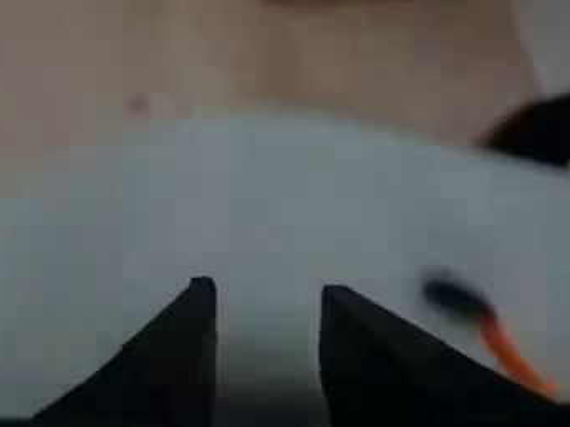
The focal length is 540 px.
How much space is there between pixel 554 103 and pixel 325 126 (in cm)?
8.9

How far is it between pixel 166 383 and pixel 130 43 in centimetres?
13.6

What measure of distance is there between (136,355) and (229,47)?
0.434 feet

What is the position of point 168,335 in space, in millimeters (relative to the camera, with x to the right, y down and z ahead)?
(-17, 18, 76)

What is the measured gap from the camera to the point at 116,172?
162 millimetres

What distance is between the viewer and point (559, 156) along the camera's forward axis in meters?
0.21

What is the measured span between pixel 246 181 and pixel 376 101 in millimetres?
55

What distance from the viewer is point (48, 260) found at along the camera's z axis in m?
0.15

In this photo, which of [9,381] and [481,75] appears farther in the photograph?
[481,75]

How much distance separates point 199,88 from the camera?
173mm

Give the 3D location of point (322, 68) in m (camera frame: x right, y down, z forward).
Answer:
(0.012, -0.049, 0.186)

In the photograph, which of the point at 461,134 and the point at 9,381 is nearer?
the point at 9,381

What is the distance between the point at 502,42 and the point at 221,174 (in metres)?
0.12

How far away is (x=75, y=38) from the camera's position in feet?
0.54

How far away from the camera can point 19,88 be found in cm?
15.8

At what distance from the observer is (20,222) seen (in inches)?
5.99

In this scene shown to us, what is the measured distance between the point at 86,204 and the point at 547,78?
17.1 cm

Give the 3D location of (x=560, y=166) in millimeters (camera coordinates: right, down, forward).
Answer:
(97, -17, 206)

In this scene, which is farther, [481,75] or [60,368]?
[481,75]

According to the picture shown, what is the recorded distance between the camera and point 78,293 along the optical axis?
0.15 meters

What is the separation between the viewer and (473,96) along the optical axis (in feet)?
0.66
